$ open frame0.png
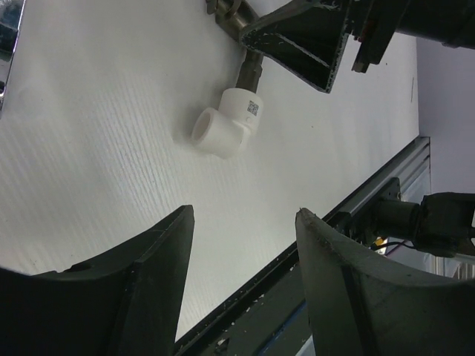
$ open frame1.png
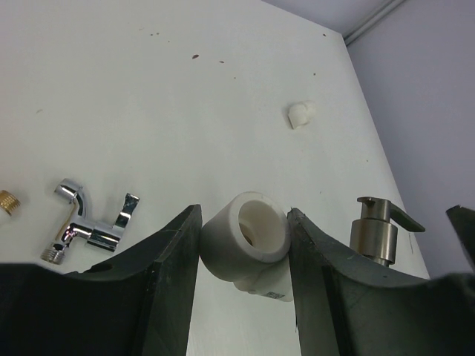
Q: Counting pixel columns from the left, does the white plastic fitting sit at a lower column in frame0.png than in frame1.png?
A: yes
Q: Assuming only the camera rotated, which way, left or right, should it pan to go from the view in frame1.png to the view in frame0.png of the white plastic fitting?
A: right
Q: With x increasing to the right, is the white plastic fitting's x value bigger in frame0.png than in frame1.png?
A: no
